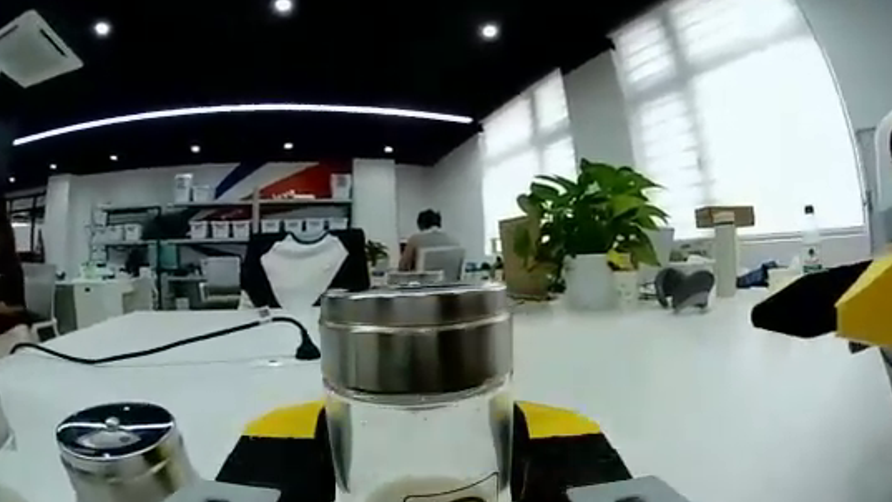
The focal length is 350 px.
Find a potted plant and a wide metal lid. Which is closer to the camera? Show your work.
Potted plant: at (597, 213), depth ~ 71.8 cm
Wide metal lid: at (416, 338), depth ~ 7.7 cm
Comparison: 7.7 < 71.8
Closer: wide metal lid
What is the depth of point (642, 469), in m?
0.15
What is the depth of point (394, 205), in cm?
537.6
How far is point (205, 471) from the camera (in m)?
0.16
